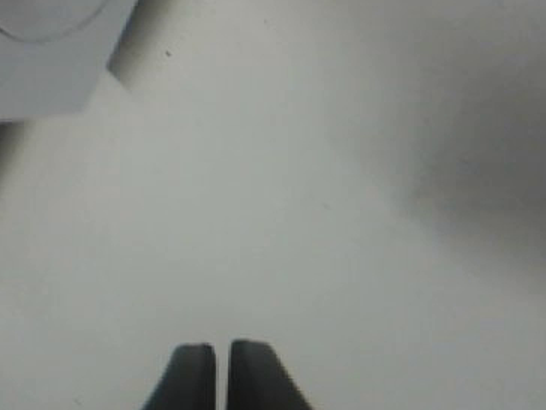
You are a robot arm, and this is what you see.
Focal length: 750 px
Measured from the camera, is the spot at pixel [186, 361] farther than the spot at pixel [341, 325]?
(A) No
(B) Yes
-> (A) No
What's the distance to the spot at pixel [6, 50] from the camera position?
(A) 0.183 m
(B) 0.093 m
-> (A) 0.183 m
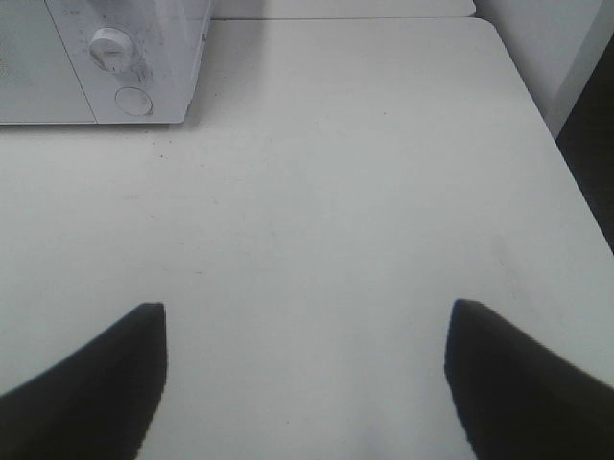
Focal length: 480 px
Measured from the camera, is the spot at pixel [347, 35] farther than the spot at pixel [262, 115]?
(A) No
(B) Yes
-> (B) Yes
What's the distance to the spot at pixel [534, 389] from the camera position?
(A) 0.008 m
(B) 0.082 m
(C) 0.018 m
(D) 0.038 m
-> (B) 0.082 m
